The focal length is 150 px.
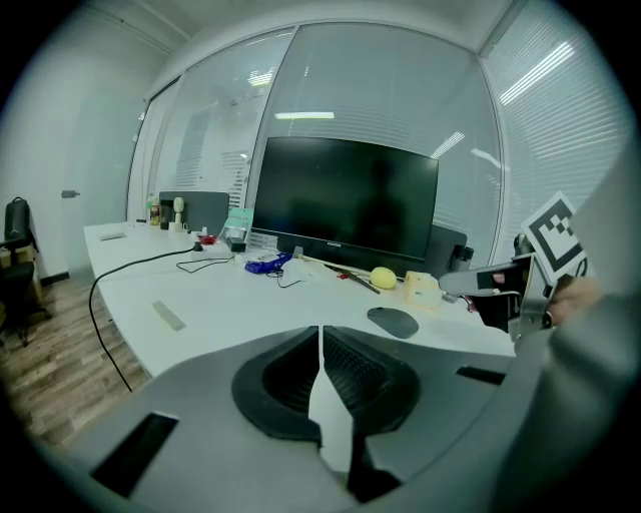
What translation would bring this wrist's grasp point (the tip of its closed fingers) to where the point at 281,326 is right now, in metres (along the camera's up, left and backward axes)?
(-0.063, 0.069, -0.122)

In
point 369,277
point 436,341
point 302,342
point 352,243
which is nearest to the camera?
point 302,342

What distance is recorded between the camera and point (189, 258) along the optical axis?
15.76 inches

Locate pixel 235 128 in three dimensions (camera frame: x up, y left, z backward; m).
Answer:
(0.715, 0.469, -0.638)

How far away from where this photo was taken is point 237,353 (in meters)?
0.065

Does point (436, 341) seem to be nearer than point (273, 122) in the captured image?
Yes

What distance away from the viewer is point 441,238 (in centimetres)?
49.8

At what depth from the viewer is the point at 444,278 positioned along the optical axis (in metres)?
0.153

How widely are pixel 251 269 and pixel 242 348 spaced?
36.7cm

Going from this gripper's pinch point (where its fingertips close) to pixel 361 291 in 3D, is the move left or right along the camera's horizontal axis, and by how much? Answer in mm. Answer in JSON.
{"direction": "right", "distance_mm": 114}

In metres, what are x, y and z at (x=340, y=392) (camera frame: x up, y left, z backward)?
(-0.097, -0.015, -0.084)

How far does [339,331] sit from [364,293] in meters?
0.340

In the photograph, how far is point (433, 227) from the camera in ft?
1.632

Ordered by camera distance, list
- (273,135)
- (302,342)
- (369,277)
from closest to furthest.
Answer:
1. (302,342)
2. (369,277)
3. (273,135)

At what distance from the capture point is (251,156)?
61.5cm

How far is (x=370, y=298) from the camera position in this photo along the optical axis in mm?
389

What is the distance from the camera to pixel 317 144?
0.431m

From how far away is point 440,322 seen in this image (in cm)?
29.5

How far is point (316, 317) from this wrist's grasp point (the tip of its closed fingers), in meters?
0.176

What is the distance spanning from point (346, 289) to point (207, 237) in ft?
2.167

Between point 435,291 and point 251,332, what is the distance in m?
0.441

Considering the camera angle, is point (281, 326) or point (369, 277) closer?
point (281, 326)

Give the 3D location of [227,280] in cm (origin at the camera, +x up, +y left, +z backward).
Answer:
(-6.1, 22.6, -34.0)

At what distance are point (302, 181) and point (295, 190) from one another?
0.037 meters

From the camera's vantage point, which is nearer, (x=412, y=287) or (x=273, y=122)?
(x=412, y=287)

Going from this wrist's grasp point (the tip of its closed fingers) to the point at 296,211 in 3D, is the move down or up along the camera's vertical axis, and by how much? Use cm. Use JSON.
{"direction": "up", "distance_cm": 19.5}

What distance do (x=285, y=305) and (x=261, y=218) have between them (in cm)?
33.1
